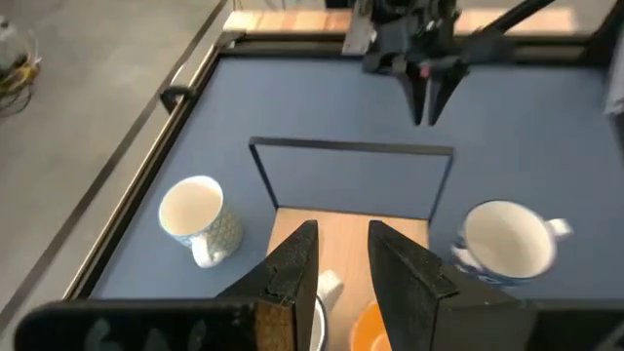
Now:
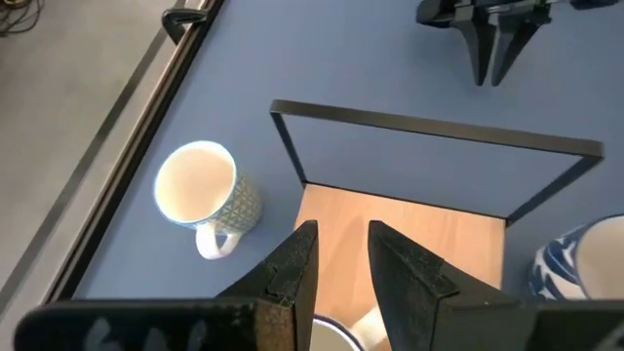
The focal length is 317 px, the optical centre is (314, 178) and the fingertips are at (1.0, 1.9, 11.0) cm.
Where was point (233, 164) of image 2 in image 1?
[221, 192]
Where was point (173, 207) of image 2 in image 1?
[174, 224]
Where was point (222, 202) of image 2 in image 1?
[212, 218]
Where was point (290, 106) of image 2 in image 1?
[263, 140]
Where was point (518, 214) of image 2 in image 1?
[430, 212]
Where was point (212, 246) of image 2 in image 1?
[205, 255]
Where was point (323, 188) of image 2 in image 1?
[291, 210]
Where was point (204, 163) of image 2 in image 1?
[197, 193]
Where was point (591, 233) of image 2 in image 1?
[468, 218]
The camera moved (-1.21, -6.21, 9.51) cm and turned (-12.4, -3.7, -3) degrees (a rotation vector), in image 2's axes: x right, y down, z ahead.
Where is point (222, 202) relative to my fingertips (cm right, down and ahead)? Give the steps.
Match in image 1: (212, 218)
Lens distortion: small
With the camera's turn undone = (212, 218) rotated by (12.4, 3.7, 3) degrees = (234, 144)
Shift in y = 144 − 202 = -58 px
Pixels from centre = 144 − 178 = -34 px
Depth = (focal length × move down − pixels from centre × move ahead) ÷ shift = (317 × (-6.21) − (-34) × 9.51) ÷ (-58) = (-1968.57 − (-323.34)) ÷ (-58) = -1645.23 ÷ (-58) = 28.4 cm
Right of the camera = (x − centre x) × depth ÷ focal length = (222 − 314) × 28.4 ÷ 317 = -8.2 cm
Down from the camera = (y − centre y) × depth ÷ focal length = (202 − 178) × 28.4 ÷ 317 = 2.2 cm
Offset = (right, down, depth) − fingertips = (-8.2, 2.2, 28.4) − (1.0, 1.9, 11.0) = (-9.2, 0.3, 17.4) cm
Between the fingers? no
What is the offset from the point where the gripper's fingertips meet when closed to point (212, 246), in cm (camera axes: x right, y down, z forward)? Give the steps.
Match in image 1: (205, 255)
Lens distortion: small
With the camera's turn undone = (205, 255) rotated by (12.4, 3.7, 3) degrees = (228, 179)
Shift in y = 179 − 246 = -67 px
Pixels from centre = 179 − 178 = 1 px
Depth = (focal length × move down − pixels from centre × move ahead) ÷ shift = (317 × (-6.21) − 1 × 9.51) ÷ (-67) = (-1968.57 − 9.51) ÷ (-67) = -1978.08 ÷ (-67) = 29.5 cm
Right of the camera ≈ -9.7 cm
Down from the camera ≈ 6.4 cm
Offset = (right, down, depth) − fingertips = (-9.7, 6.4, 29.5) − (1.0, 1.9, 11.0) = (-10.7, 4.5, 18.5) cm
Between the fingers? no
